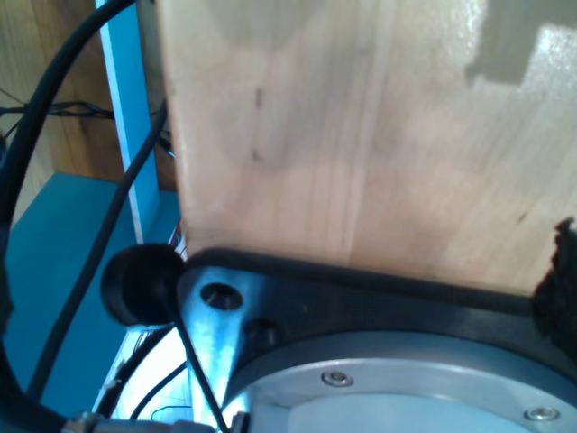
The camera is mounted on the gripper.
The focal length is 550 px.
Q1. I'd like to know the distance between the spot at pixel (338, 124) and the pale wooden panel located at (361, 135). [millimeters] No need to be exact.
A1. about 5mm

Q2. the spot at pixel (77, 351) further from lens than the spot at pixel (338, 124)
(Y/N)
A2. Y

Q3. Depth estimate for the pale wooden panel located at (361, 135), please. [millimeters] No need to be exact.
A3. about 116mm

Q4. The spot at pixel (289, 144) nearer to the lens than the spot at pixel (425, 298)? (Y/N)
A4. Y

Q5. For this image, determine the depth of the spot at pixel (499, 235). [millimeters] No need to be exact.
A5. about 128mm

Q6. So how far away from us is the spot at pixel (134, 228) in this picture, in millimeters? No need to be exact.
A6. about 1292mm

